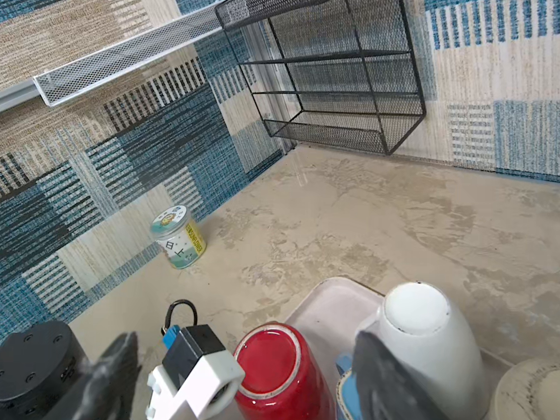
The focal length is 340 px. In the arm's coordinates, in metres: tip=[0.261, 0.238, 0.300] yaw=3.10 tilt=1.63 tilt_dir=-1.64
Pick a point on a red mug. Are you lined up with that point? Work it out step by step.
Red mug: at (283, 398)
Where the gripper would land if lowered vertically: below the image
Error right in the image ≈ -0.045 m
Error up in the image ≈ 0.128 m
Image right, in the arm's axes = (cos(yaw), sin(yaw)) = (cos(3.10), sin(3.10)) = (-0.999, 0.042)
Image up, in the arm's axes = (-sin(yaw), cos(yaw)) = (-0.042, -0.999)
Move = error right × image right + error up × image up = -0.045 × (-0.999, 0.042) + 0.128 × (-0.042, -0.999) = (0.040, -0.130) m
New position = tip + move = (0.261, 0.238) + (0.040, -0.130) = (0.301, 0.108) m
Length of the move = √(0.040² + (-0.130)²) = 0.136 m
Lined up (within 0.02 m)? 0.136 ≥ 0.02, so no
